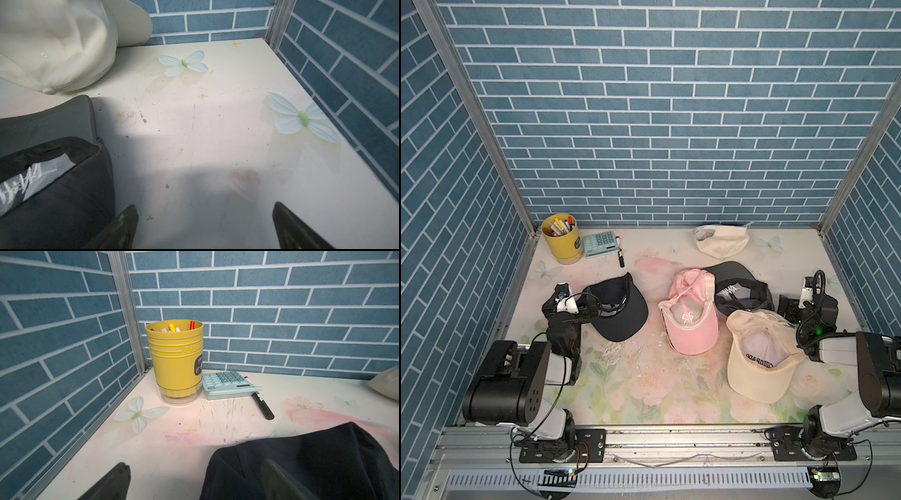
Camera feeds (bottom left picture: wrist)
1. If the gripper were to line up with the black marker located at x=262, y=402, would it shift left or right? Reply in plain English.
Horizontally, the black marker located at x=262, y=402 is offset from the gripper to the right.
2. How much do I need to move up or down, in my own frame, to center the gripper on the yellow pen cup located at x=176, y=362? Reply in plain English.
In the gripper's frame, the yellow pen cup located at x=176, y=362's up/down displacement from the approach line is 0.3cm up.
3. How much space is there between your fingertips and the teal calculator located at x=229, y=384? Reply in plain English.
Measured from the fingertips, the teal calculator located at x=229, y=384 is 26.2cm away.
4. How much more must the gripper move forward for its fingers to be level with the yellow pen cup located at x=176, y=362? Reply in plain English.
Counting only the direction the gripper points, the yellow pen cup located at x=176, y=362 is ahead of the jaw tips by 19.1cm.
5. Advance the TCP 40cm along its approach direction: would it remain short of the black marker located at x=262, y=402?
no
